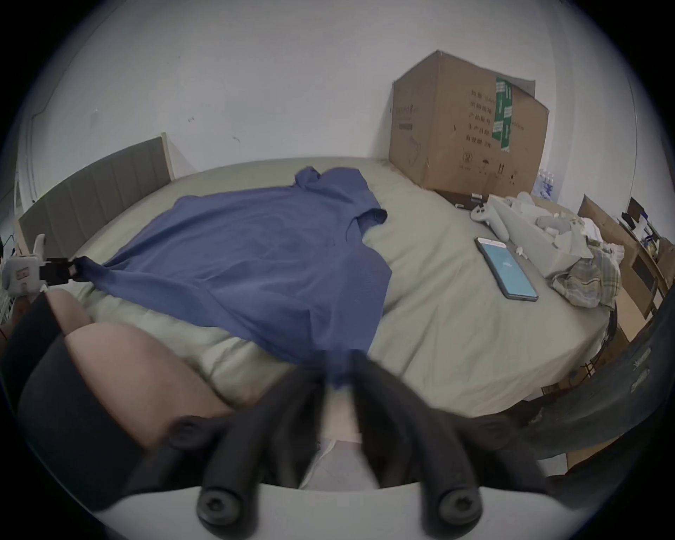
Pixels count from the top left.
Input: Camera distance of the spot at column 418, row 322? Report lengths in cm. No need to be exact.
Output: approx. 20 cm
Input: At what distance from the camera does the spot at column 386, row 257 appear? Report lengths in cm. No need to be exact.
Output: approx. 29 cm
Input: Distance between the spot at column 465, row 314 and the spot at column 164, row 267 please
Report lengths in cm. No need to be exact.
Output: approx. 44 cm
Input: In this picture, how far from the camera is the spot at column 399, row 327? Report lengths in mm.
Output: approx. 195 mm
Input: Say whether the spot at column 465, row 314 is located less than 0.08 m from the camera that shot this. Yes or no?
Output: no
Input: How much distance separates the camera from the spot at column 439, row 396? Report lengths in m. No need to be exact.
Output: approx. 0.14 m
